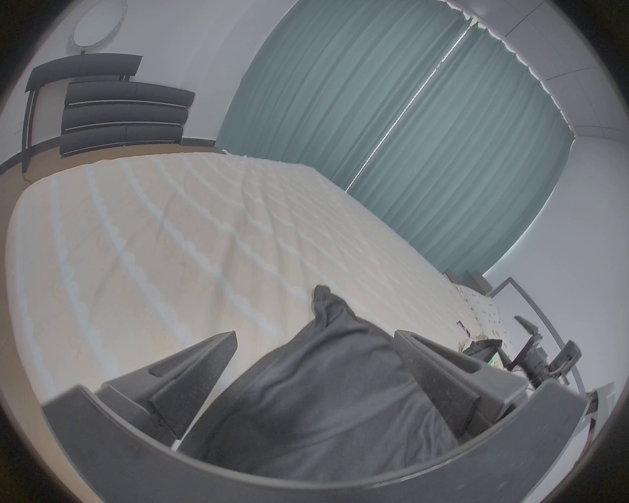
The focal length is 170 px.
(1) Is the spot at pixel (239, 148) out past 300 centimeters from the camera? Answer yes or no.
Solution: no
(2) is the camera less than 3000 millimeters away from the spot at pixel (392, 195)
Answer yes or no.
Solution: yes
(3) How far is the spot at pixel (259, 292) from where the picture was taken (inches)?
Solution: ~8.7 inches
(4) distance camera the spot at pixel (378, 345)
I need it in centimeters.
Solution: ~24.6 centimeters
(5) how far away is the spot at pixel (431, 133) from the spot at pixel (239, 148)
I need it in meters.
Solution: ~1.986 meters
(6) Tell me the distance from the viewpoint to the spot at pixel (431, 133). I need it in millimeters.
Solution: ~1059 millimeters
